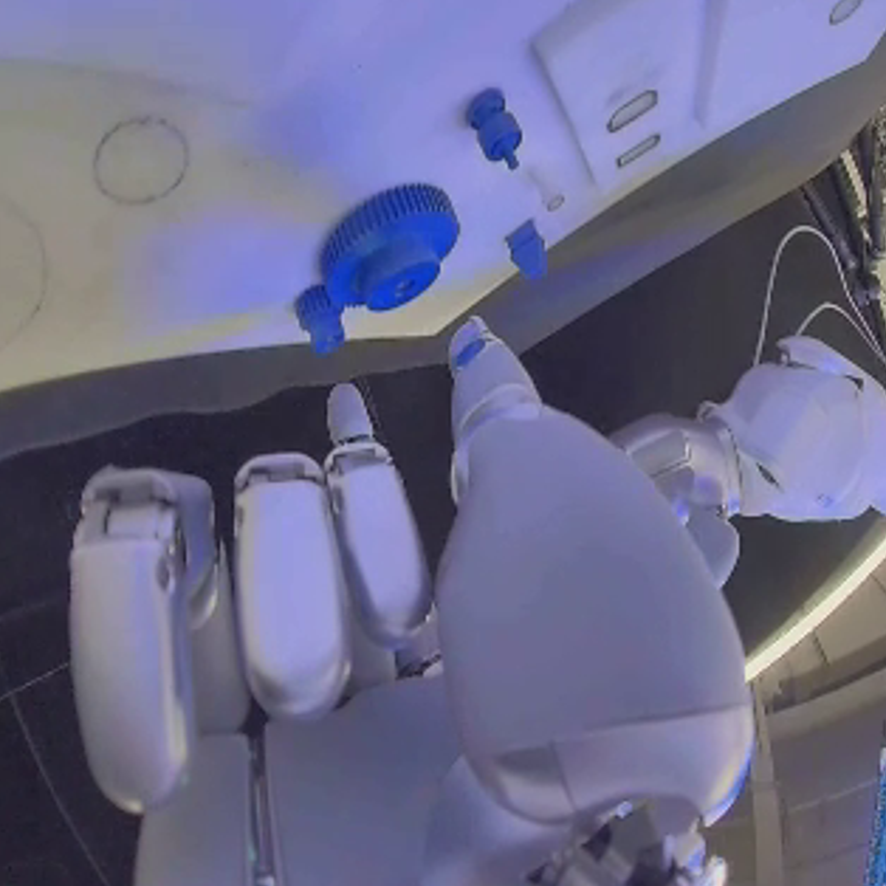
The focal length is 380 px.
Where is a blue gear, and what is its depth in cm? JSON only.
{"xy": [390, 249], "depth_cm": 13.9}
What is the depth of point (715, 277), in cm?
55.2
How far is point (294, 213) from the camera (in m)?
0.11
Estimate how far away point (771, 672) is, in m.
2.05
